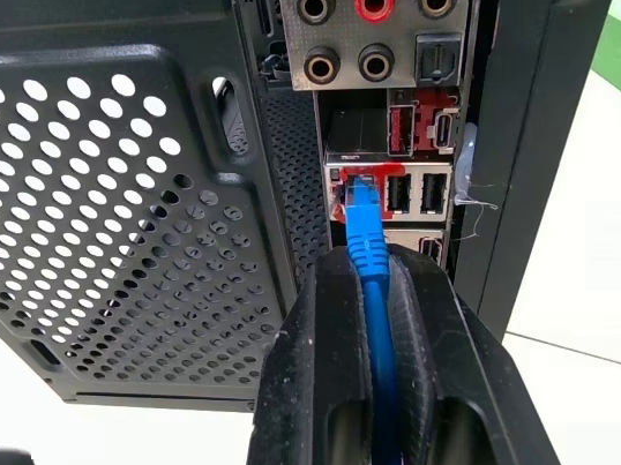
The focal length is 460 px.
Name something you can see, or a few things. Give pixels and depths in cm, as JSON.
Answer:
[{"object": "port", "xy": [350, 185], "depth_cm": 10.8}]

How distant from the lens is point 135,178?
4.43 inches

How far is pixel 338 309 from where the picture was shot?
69 millimetres

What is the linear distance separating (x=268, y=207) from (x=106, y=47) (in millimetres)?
50

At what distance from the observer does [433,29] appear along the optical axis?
0.086 metres

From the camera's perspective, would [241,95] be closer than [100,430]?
Yes

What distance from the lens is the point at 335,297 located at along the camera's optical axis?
7.2 cm

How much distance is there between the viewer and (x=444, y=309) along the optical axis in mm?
69

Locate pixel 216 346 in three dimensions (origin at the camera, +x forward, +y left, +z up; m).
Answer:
(0.162, 0.033, -0.040)

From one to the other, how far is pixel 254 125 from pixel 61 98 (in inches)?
1.65

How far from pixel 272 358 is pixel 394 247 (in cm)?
3.8

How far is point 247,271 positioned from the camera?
13.3cm

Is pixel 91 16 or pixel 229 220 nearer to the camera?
pixel 91 16

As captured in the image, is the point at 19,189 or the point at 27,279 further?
the point at 27,279

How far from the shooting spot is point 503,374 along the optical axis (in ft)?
0.201

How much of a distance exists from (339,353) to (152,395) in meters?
0.157

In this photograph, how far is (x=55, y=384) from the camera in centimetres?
19.3

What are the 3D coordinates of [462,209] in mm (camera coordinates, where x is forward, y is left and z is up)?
(117, -39, 6)
